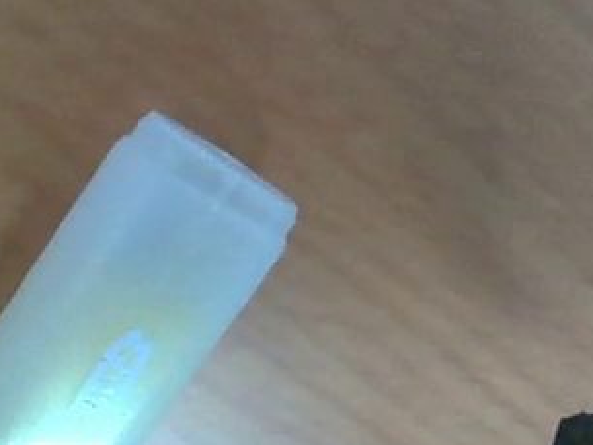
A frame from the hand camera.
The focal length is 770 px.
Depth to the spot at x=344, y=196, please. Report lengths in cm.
10.3 cm.

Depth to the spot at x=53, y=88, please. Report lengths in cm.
8.6 cm.

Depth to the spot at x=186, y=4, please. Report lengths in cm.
8.7 cm.

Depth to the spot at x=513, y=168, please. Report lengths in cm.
11.1 cm.

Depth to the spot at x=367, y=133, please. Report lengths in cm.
10.1 cm.

